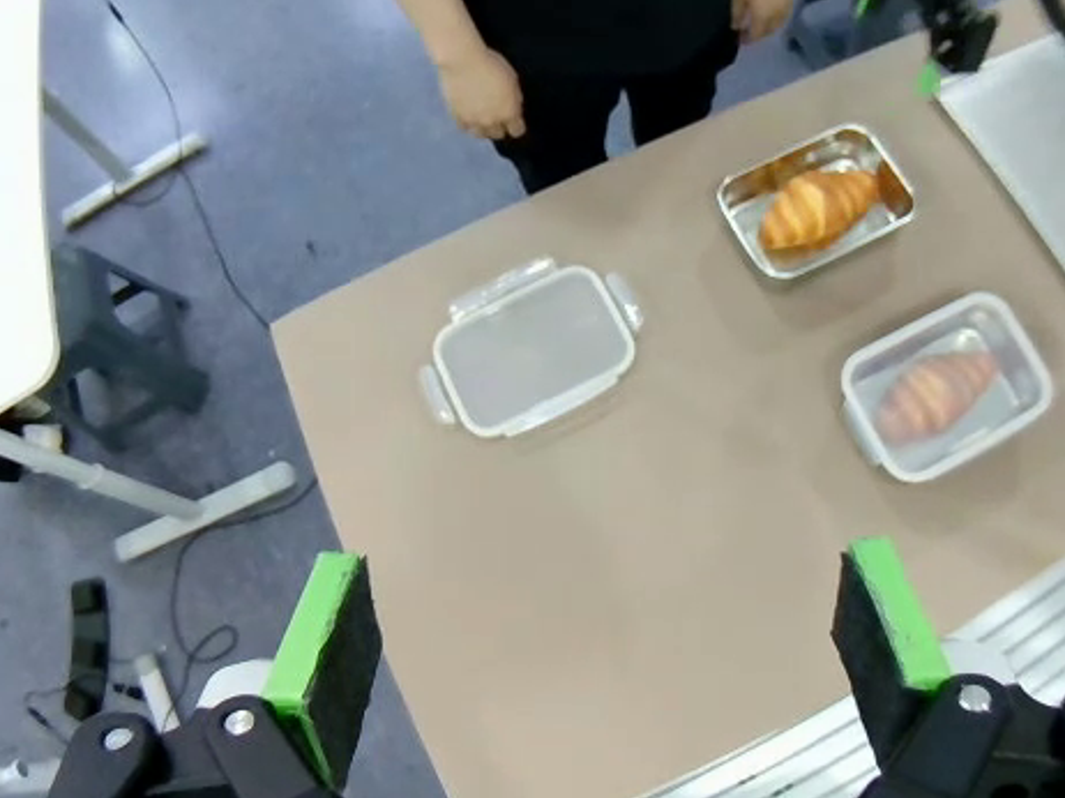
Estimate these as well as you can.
1. Assuming the croissant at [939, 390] stays put, should the tray at [847, 148] be carried down or up in the picture to reach it?
down
2. is the tray at [847, 148] more than 8 centimetres across
yes
